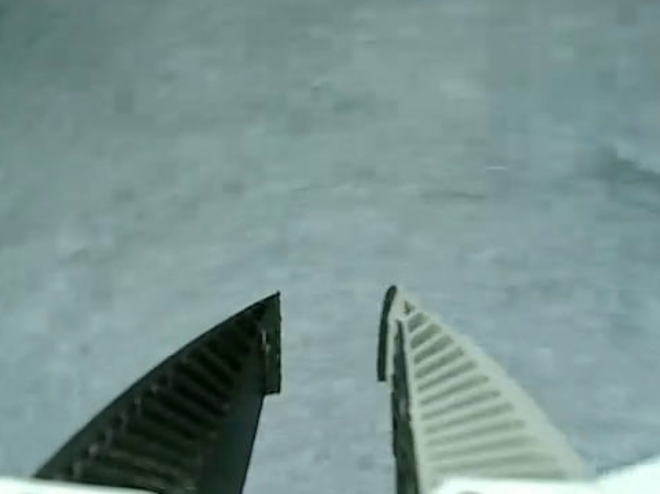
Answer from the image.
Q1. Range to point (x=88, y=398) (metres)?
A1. ~0.230 metres

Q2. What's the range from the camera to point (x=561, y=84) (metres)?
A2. ~0.191 metres

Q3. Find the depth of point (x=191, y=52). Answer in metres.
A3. ~0.190 metres

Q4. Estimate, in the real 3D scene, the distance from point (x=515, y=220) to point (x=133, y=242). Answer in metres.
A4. ~0.127 metres

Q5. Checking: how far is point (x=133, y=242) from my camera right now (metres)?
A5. ~0.209 metres

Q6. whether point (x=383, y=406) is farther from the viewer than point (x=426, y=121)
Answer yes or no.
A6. yes

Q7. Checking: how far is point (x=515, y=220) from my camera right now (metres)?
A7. ~0.206 metres

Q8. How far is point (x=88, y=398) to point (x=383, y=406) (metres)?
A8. ~0.109 metres

